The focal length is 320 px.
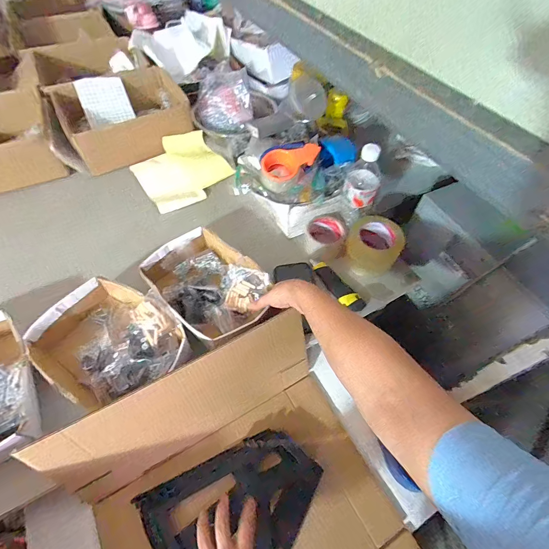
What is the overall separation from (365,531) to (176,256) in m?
0.595

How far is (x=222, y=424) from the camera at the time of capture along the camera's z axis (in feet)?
1.962

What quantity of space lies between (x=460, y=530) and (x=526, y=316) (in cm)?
57.2

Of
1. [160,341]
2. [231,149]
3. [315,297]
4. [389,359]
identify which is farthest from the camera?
[231,149]

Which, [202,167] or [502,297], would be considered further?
[202,167]

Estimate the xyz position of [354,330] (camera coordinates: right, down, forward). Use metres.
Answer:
(0.105, 0.073, 0.418)

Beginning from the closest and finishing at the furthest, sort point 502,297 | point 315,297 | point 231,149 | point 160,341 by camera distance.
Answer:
point 315,297 → point 160,341 → point 502,297 → point 231,149

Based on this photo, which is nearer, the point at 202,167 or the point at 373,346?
the point at 373,346

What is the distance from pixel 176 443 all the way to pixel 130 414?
0.101 metres

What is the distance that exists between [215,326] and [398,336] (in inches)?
25.26

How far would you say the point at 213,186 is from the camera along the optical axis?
84.6cm

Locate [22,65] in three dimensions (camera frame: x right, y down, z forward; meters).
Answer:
(-0.820, -0.678, 1.036)

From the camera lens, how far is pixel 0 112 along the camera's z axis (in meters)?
0.962

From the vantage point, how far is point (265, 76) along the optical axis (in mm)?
1034

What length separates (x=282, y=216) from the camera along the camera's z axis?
72.9 centimetres

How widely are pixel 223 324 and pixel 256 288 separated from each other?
0.096 metres

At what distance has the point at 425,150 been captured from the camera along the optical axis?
1.856 ft

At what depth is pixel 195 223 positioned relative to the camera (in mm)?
821

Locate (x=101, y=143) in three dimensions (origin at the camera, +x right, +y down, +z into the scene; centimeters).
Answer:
(-45.8, -34.7, 84.3)

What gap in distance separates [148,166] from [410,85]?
696mm

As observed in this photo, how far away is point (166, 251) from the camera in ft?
2.193

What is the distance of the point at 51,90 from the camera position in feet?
2.953

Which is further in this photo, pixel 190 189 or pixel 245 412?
pixel 190 189
